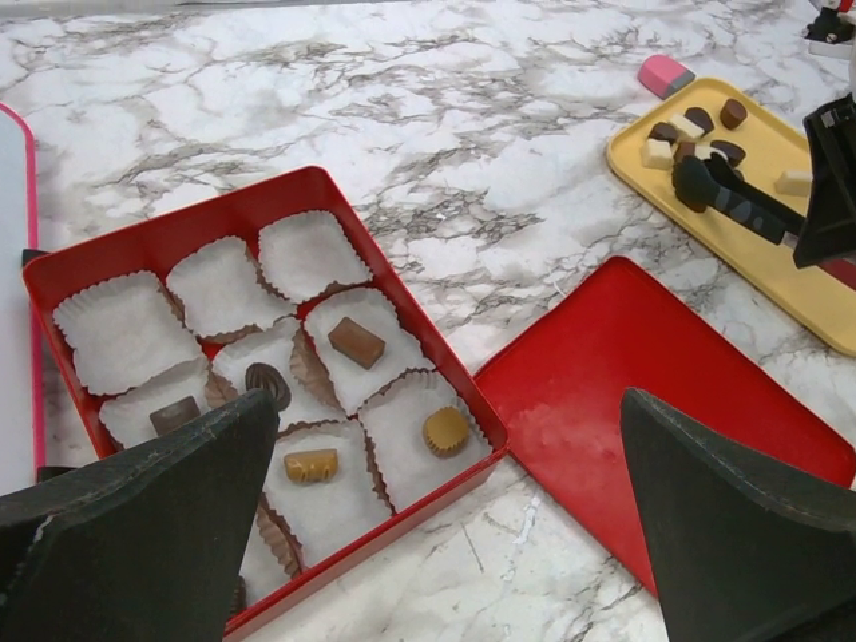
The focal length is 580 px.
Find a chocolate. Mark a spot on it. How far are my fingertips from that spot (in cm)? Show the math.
Where the fingertips would meet: pixel (446, 401), depth ~ 14.9 cm
Chocolate: pixel (356, 344), depth ~ 39.9 cm
Forward = object depth - fingertip depth = 39.9 - 14.9 = 25.0 cm
Right of the fingertips ~ -7.4 cm
Down from the fingertips ~ -0.8 cm
Total distance = sqrt(forward**2 + right**2 + down**2) = sqrt(25.0**2 + (-7.4)**2 + (-0.8)**2) = 26.1 cm
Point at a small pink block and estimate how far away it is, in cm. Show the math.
Pixel: (666, 74)
Opposite edges: (645, 61), (680, 88)
Size in the image = sqrt((680 - 645)**2 + (88 - 61)**2) = 44 px
Physical size ~ 4.9 cm
Depth = focal length * physical size / size in the image = 580 * 4.9 / 44 = 64.6 cm
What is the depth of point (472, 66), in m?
0.602
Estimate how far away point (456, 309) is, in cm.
45.1
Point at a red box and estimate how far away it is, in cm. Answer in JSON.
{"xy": [237, 213], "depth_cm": 41.0}
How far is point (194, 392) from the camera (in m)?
0.372
